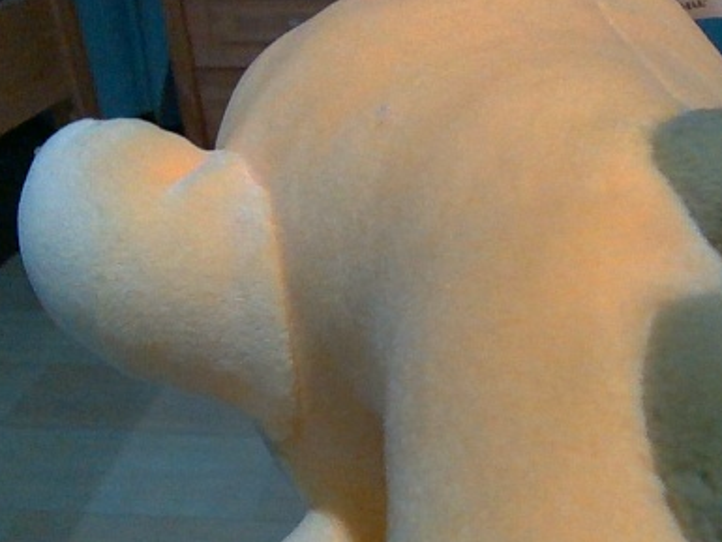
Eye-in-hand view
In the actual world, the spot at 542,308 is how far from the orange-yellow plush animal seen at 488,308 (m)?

Around 0.005 m.

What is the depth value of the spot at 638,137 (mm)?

Around 73 mm.

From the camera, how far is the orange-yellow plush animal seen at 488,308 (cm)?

Around 6.6 cm.

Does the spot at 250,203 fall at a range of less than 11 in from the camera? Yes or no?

Yes.

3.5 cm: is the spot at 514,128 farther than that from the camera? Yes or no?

Yes.

